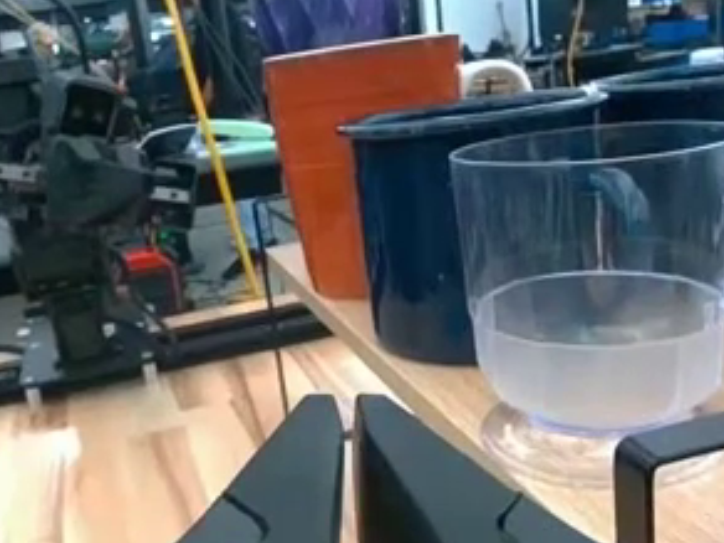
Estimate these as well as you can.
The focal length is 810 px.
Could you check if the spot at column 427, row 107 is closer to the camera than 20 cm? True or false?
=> False
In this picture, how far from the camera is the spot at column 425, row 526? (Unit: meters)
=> 0.073 m.
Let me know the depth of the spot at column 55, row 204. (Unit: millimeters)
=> Its depth is about 552 mm.
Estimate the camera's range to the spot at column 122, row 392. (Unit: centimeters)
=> About 69.8 cm from the camera.
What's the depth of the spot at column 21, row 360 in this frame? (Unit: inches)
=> Around 28.5 in.
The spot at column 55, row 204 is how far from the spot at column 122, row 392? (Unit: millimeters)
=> That's roughly 214 mm.
